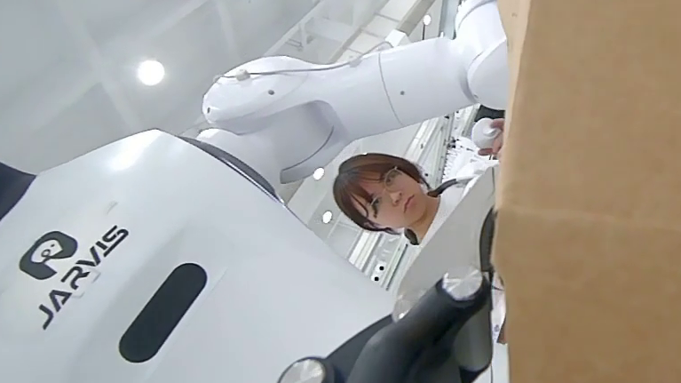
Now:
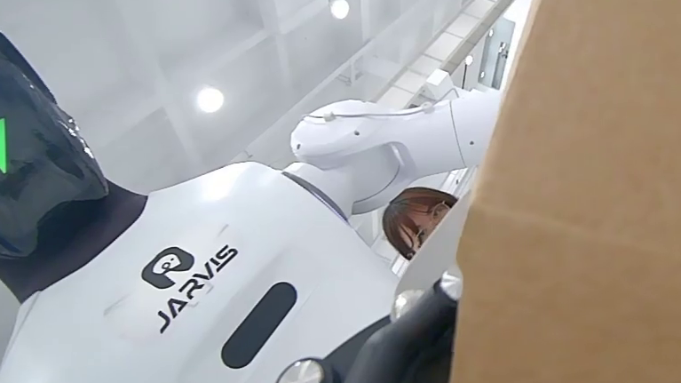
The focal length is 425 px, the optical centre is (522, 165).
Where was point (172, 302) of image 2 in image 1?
[54, 294]
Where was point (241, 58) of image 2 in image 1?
[180, 25]
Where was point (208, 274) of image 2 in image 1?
[94, 259]
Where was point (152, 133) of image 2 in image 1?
[90, 112]
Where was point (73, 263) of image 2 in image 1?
out of view
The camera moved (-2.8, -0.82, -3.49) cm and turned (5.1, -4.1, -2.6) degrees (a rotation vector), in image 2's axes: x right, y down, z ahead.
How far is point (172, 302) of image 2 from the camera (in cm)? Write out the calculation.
In image 1: (54, 294)
Lens distortion: too large to triangulate
Estimated depth ≈ 29.2 cm
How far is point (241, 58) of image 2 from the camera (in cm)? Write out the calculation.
In image 1: (180, 25)
Lens distortion: too large to triangulate
Estimated depth ≈ 419.4 cm
